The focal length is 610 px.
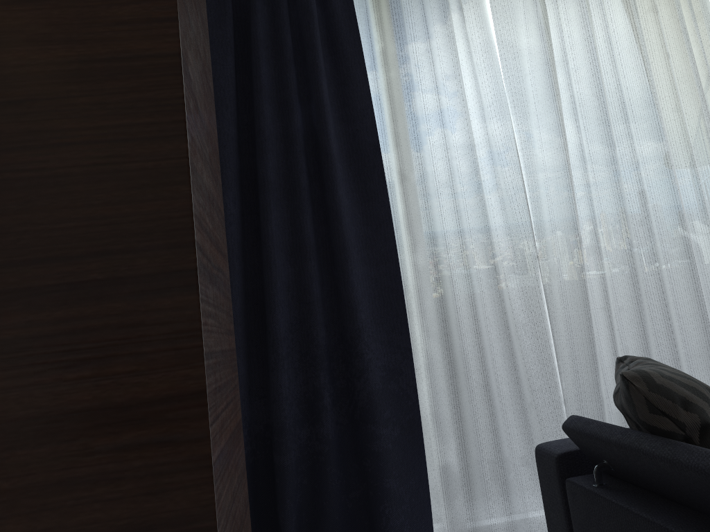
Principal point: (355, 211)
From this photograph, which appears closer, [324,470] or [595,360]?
[324,470]

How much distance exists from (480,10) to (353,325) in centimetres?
153

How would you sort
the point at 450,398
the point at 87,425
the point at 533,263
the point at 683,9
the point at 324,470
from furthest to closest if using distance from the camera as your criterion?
the point at 683,9
the point at 533,263
the point at 450,398
the point at 324,470
the point at 87,425

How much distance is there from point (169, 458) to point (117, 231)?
267 millimetres

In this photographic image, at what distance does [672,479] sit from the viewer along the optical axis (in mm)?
1301

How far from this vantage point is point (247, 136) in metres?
2.52

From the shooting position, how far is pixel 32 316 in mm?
699

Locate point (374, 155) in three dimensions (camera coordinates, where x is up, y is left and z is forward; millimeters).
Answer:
(229, -78, 2508)

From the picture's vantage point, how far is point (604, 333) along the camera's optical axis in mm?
2537

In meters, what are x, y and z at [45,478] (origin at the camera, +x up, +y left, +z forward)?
(-0.29, 0.34, 0.67)

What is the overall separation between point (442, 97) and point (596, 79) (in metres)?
0.70

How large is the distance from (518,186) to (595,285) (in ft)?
1.72

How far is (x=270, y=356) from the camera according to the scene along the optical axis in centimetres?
226

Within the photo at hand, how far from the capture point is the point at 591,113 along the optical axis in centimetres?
274

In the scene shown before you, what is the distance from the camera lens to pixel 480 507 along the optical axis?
7.68 feet

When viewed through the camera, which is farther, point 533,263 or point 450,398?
point 533,263

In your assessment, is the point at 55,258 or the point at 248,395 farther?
the point at 248,395

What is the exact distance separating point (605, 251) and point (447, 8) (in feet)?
4.15

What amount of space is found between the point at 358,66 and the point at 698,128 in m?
1.57

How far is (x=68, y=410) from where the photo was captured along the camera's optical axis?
68 centimetres

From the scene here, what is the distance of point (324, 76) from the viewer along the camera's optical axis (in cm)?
253

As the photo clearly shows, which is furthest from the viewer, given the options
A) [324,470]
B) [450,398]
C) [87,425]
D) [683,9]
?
[683,9]

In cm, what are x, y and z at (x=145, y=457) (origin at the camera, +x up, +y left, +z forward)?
(-27, 23, 68)
